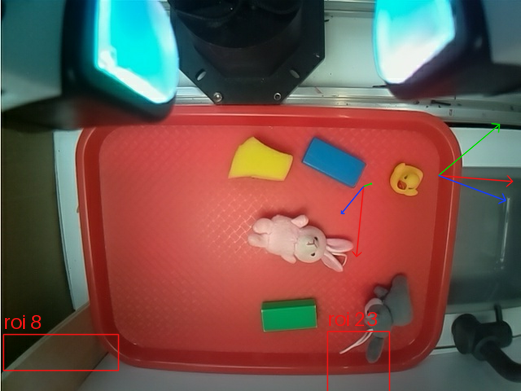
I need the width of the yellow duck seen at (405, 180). About 32 millimetres
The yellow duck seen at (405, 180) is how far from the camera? About 278 millimetres
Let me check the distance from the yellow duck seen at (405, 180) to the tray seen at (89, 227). About 346 millimetres
